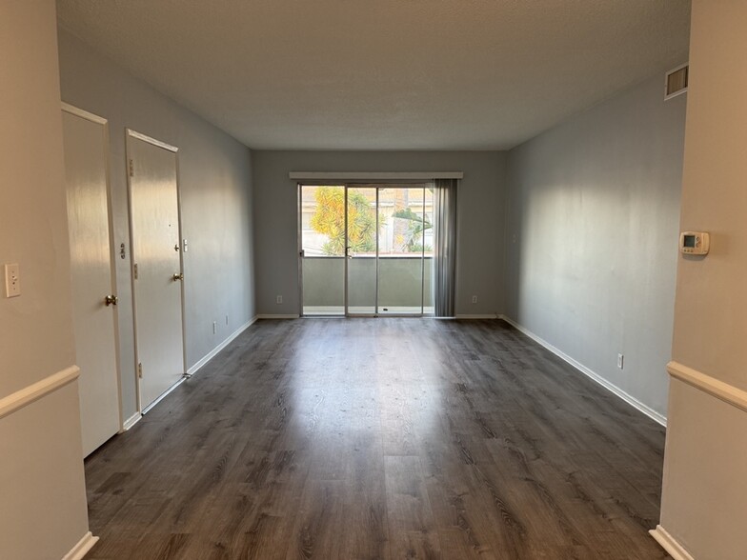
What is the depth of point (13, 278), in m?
1.716
